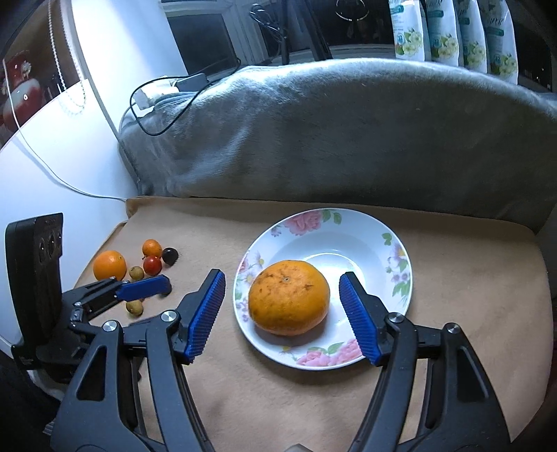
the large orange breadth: 69 mm
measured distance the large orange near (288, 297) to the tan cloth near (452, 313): 168 mm
